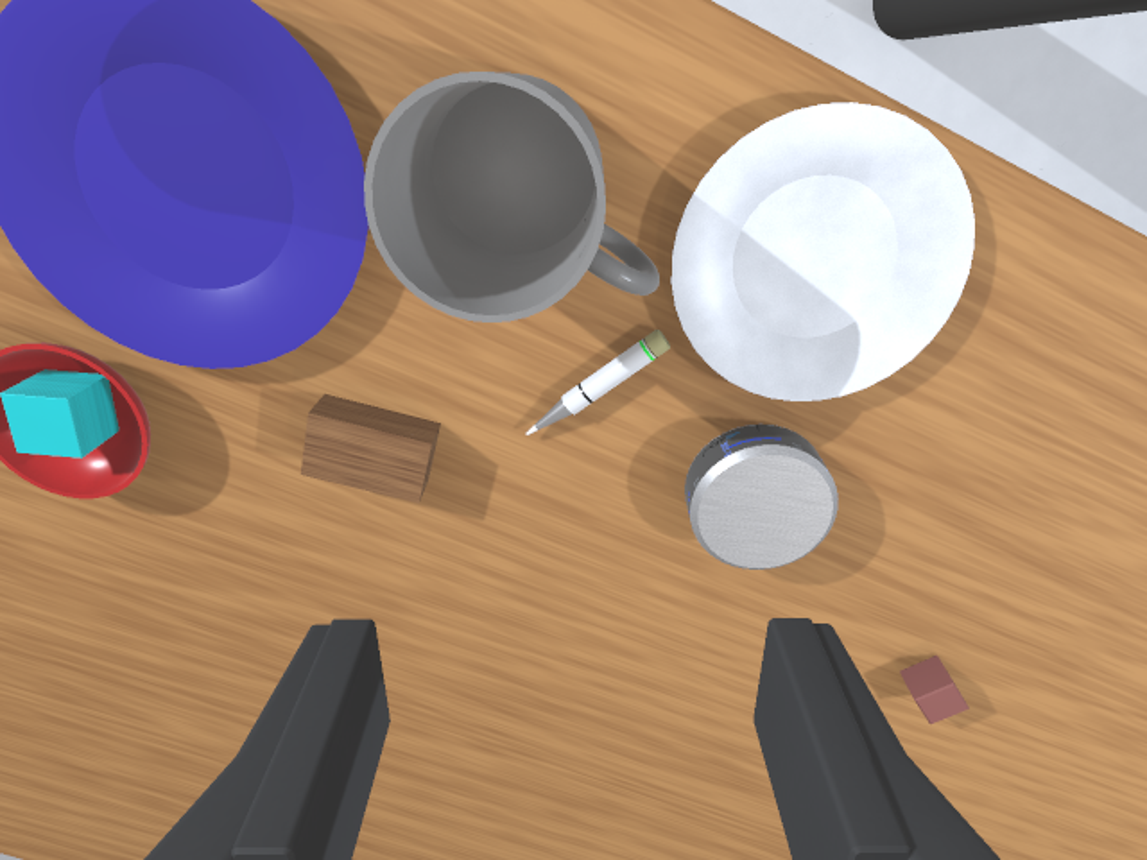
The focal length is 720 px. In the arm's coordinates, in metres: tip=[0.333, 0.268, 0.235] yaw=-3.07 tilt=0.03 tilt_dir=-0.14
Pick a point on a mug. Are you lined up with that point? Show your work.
Mug: at (495, 197)
Where the gripper would land: (586, 264)
Offset right in the image ~ -0.048 m
Offset up in the image ~ 0.035 m
Image right, in the arm's axes = (cos(yaw), sin(yaw)) = (cos(-3.07), sin(-3.07)) = (-0.997, -0.072)
Image up, in the arm's axes = (-sin(yaw), cos(yaw)) = (0.072, -0.997)
Move = offset right * image right + offset up * image up = -0.048 * (-0.997, -0.072) + 0.035 * (0.072, -0.997) = (0.050, -0.031) m
Target = tip + move = (0.333, 0.268) + (0.050, -0.031) = (0.383, 0.237) m
Distance to move = sqrt(0.050**2 + (-0.031)**2) = 0.059 m
Lined up (within 0.02 m)? 0.059 >= 0.02, so no
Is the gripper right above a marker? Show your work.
Marker: at (606, 378)
Where the gripper would land: (586, 264)
Offset right in the image ~ 0.012 m
Offset up in the image ~ -0.061 m
Image right, in the arm's axes = (cos(yaw), sin(yaw)) = (cos(-3.07), sin(-3.07)) = (-0.997, -0.072)
Image up, in the arm's axes = (-sin(yaw), cos(yaw)) = (0.072, -0.997)
Move = offset right * image right + offset up * image up = 0.012 * (-0.997, -0.072) + (-0.061) * (0.072, -0.997) = (-0.016, 0.060) m
Target = tip + move = (0.333, 0.268) + (-0.016, 0.060) = (0.317, 0.328) m
Distance to move = sqrt((-0.016)**2 + 0.060**2) = 0.062 m
Lined up (within 0.02 m)? 0.062 >= 0.02, so no
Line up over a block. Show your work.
Block: at (370, 448)
Where the gripper would land: (586, 264)
Offset right in the image ~ -0.123 m
Offset up in the image ~ -0.099 m
Image right, in the arm's axes = (cos(yaw), sin(yaw)) = (cos(-3.07), sin(-3.07)) = (-0.997, -0.072)
Image up, in the arm's axes = (-sin(yaw), cos(yaw)) = (0.072, -0.997)
Move = offset right * image right + offset up * image up = -0.123 * (-0.997, -0.072) + (-0.099) * (0.072, -0.997) = (0.116, 0.108) m
Target = tip + move = (0.333, 0.268) + (0.116, 0.108) = (0.449, 0.376) m
Distance to move = sqrt(0.116**2 + 0.108**2) = 0.158 m
Lined up before the move (within 0.02 m)? 0.158 >= 0.02, so no
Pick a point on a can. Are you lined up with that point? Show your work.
Can: at (760, 497)
Where the gripper would land: (586, 264)
Offset right in the image ~ 0.099 m
Offset up in the image ~ -0.124 m
Image right, in the arm's axes = (cos(yaw), sin(yaw)) = (cos(-3.07), sin(-3.07)) = (-0.997, -0.072)
Image up, in the arm's axes = (-sin(yaw), cos(yaw)) = (0.072, -0.997)
Move = offset right * image right + offset up * image up = 0.099 * (-0.997, -0.072) + (-0.124) * (0.072, -0.997) = (-0.108, 0.117) m
Target = tip + move = (0.333, 0.268) + (-0.108, 0.117) = (0.225, 0.385) m
Distance to move = sqrt((-0.108)**2 + 0.117**2) = 0.159 m
Lined up (within 0.02 m)? 0.159 >= 0.02, so no
